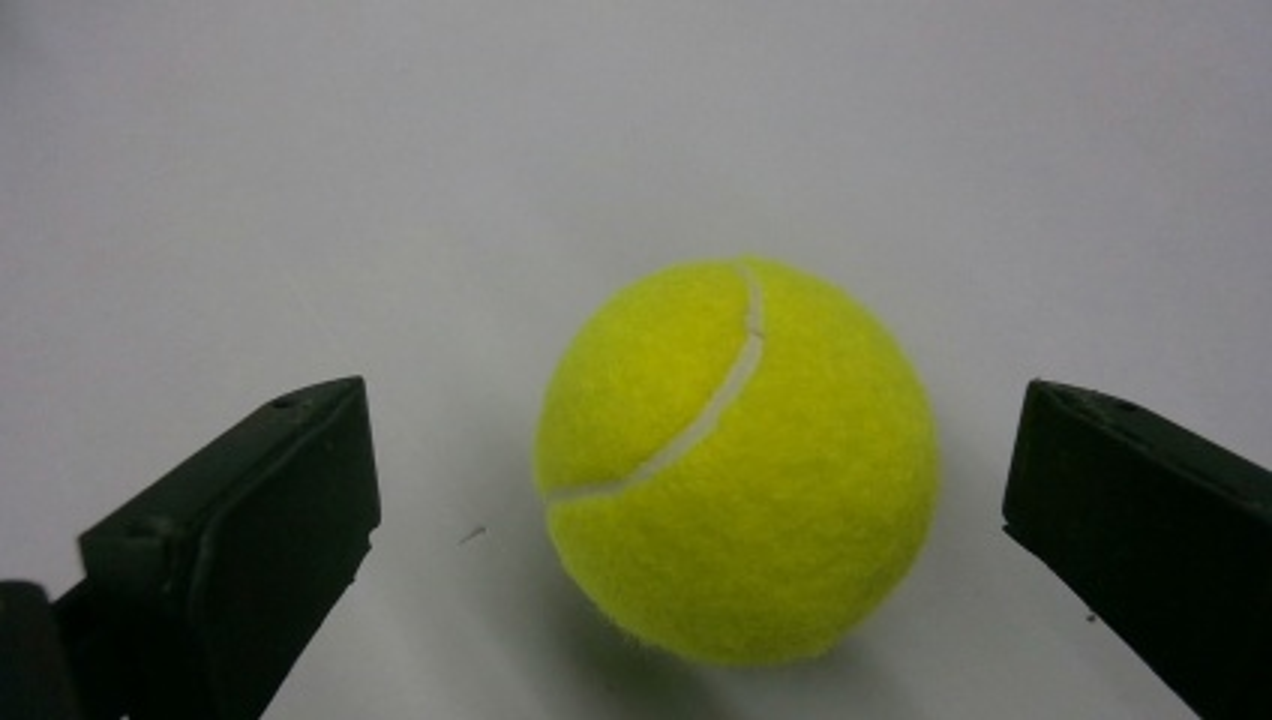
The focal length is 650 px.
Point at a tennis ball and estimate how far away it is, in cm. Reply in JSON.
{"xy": [736, 442], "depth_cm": 8.3}
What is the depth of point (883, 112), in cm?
19.7
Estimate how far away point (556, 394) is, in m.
0.10
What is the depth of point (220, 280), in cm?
17.1
